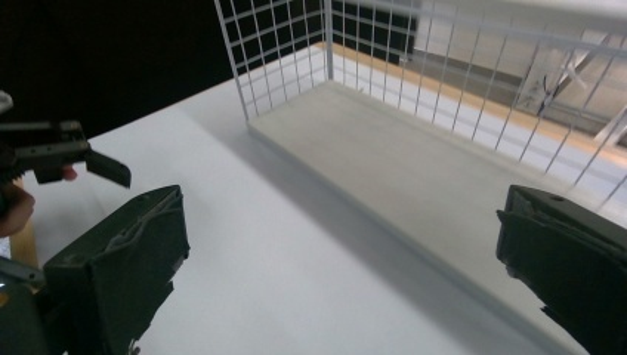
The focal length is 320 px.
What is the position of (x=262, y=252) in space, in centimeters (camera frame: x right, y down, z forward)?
(-4.6, 6.9, 29.5)

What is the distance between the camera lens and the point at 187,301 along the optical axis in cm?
26.8

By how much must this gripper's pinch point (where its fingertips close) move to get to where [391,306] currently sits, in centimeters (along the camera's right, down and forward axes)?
(5.2, 9.4, 13.6)

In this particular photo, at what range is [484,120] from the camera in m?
0.399

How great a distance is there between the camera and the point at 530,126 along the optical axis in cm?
38.3

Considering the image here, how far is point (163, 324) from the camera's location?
255 mm

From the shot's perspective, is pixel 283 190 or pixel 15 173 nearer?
pixel 15 173

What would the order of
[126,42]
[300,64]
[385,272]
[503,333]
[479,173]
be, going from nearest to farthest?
[503,333]
[385,272]
[479,173]
[300,64]
[126,42]

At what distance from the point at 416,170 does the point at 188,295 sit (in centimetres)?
24.3

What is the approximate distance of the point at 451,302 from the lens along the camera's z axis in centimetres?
24.5

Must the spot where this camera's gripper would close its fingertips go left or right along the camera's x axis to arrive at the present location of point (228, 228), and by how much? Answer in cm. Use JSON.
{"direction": "left", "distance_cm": 9.2}

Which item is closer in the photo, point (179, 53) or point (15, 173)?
point (15, 173)

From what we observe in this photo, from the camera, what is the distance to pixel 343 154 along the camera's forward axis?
1.169ft

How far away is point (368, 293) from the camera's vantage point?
258 mm

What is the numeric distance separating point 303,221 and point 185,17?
1.124 meters

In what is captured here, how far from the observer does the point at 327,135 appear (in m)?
0.386

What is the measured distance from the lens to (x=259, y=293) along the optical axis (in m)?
0.267

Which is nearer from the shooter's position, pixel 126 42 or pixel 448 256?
pixel 448 256

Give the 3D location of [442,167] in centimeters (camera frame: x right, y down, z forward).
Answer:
(13.3, -0.9, 32.9)

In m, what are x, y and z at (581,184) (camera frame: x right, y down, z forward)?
(0.266, 0.007, 0.316)

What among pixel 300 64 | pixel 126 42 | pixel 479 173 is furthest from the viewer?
pixel 126 42

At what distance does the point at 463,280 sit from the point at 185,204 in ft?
0.910

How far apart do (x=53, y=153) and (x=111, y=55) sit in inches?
39.78

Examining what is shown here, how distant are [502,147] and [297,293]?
0.274 m

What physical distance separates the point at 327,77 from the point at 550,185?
1.083 ft

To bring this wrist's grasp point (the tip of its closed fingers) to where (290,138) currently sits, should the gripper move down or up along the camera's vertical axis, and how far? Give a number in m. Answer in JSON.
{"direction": "up", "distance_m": 0.053}

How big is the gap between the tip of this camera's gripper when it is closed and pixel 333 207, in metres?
0.213
